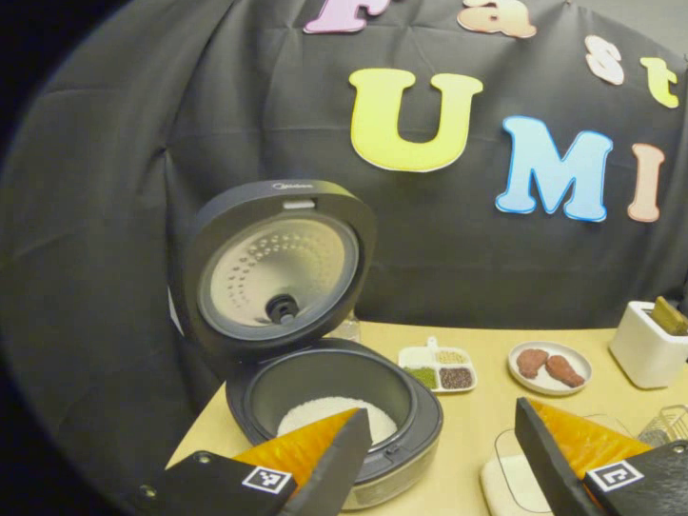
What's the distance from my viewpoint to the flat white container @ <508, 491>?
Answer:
27.8 cm
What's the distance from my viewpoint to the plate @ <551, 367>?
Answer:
58.0 cm
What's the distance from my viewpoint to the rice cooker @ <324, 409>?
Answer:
45.5 cm
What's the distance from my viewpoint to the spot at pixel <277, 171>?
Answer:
87.2 cm
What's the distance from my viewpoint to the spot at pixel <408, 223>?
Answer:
84.5 cm
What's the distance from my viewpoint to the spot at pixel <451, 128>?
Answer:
74.1 cm
